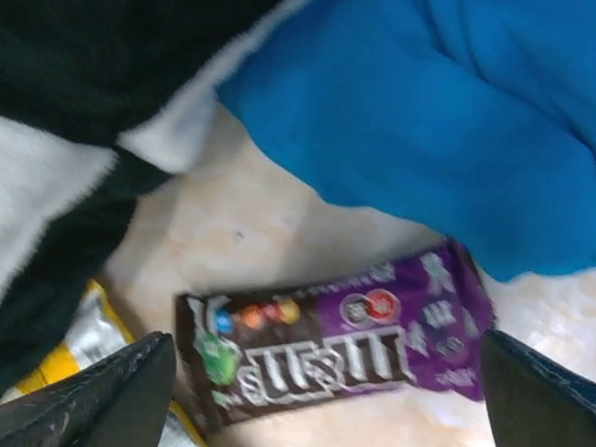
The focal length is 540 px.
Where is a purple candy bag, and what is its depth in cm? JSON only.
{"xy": [295, 348], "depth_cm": 20.9}
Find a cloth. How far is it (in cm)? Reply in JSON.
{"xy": [561, 107], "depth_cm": 16.7}
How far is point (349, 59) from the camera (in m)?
0.178
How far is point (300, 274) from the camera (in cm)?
22.9
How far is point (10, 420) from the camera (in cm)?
8.4
